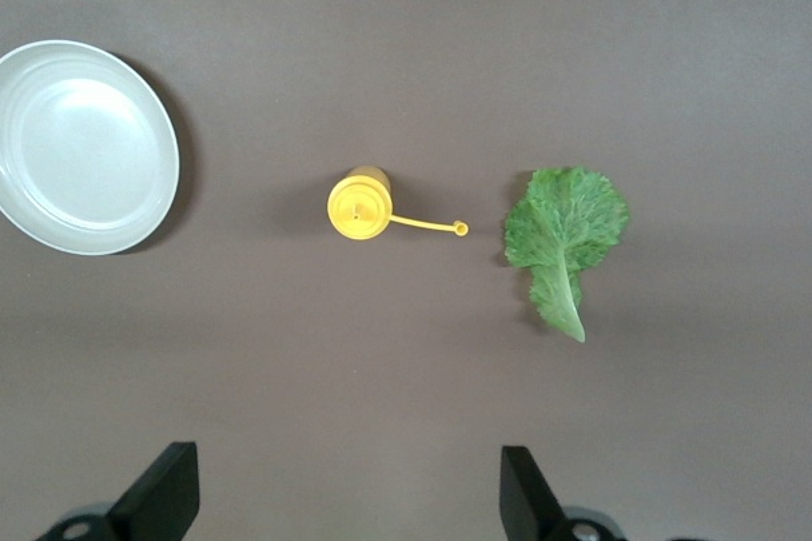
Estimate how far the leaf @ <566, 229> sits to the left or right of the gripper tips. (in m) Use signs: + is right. 0.188
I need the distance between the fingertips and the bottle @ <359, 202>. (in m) 0.231
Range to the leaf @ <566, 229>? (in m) 0.502
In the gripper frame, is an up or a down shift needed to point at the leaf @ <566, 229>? up
